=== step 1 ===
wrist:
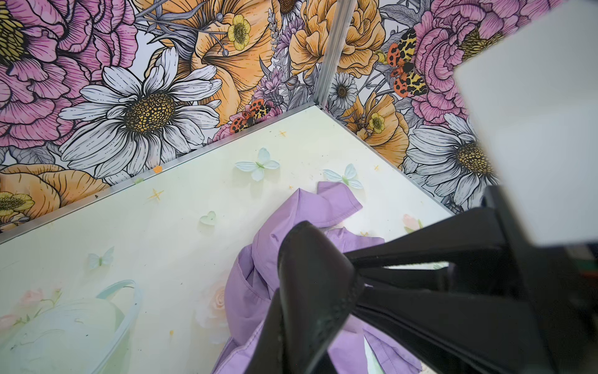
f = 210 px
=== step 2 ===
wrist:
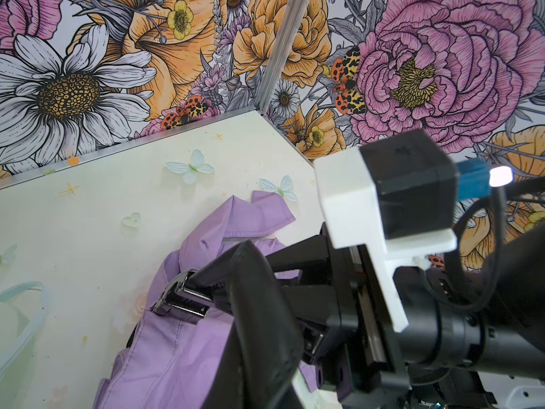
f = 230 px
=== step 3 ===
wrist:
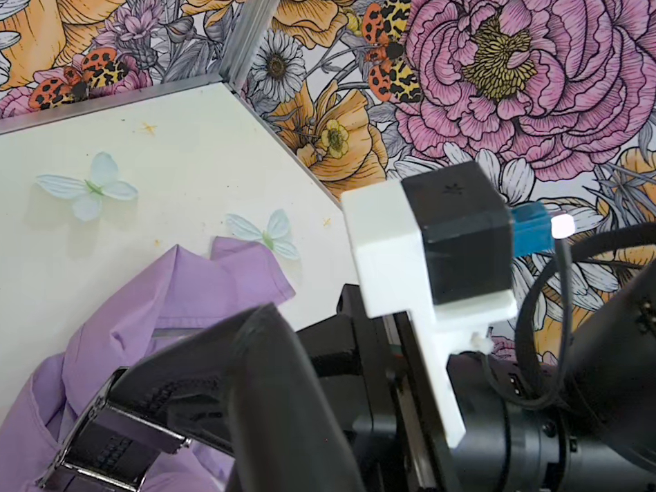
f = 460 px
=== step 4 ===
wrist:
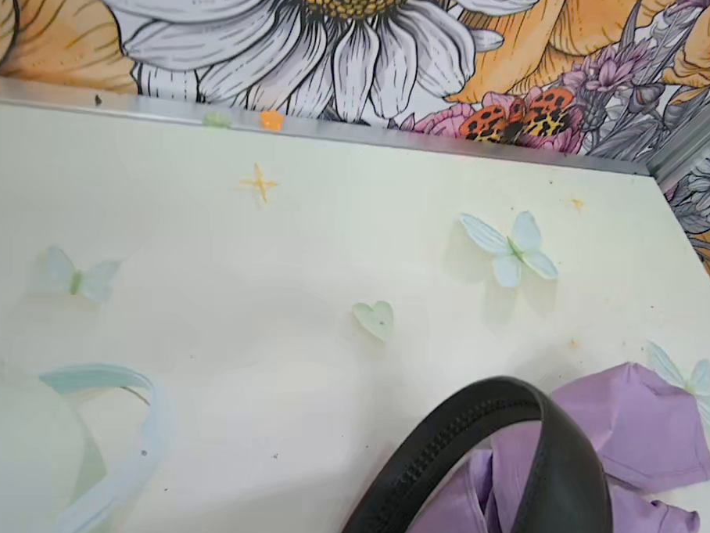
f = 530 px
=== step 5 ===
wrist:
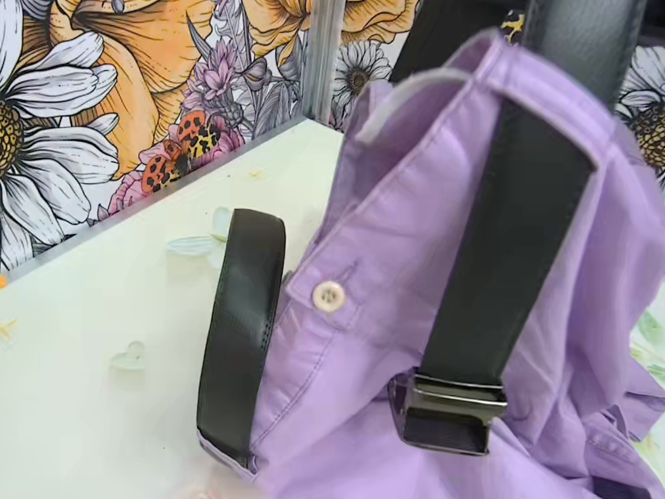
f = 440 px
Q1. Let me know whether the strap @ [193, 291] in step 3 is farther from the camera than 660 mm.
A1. No.

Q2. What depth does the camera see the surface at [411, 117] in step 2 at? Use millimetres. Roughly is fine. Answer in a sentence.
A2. The depth of the surface at [411, 117] in step 2 is 586 mm.

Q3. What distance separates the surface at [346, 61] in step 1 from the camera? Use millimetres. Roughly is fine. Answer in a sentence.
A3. The z-distance from the camera to the surface at [346, 61] in step 1 is 705 mm.

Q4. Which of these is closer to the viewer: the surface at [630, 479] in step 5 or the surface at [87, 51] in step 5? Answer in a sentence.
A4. Of the surface at [87, 51] in step 5 and the surface at [630, 479] in step 5, the one nearer the lens is the surface at [630, 479] in step 5.

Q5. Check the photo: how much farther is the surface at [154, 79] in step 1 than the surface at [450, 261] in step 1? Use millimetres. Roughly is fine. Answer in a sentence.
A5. The surface at [154, 79] in step 1 is farther from the camera than the surface at [450, 261] in step 1 by 322 mm.

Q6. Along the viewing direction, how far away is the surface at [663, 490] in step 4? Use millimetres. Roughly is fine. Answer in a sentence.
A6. Seen from the camera, the surface at [663, 490] in step 4 lies at a depth of 421 mm.

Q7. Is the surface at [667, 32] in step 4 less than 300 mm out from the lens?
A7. No.

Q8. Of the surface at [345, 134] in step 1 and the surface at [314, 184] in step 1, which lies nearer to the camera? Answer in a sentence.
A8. Out of the surface at [345, 134] in step 1 and the surface at [314, 184] in step 1, closest to the camera is the surface at [314, 184] in step 1.

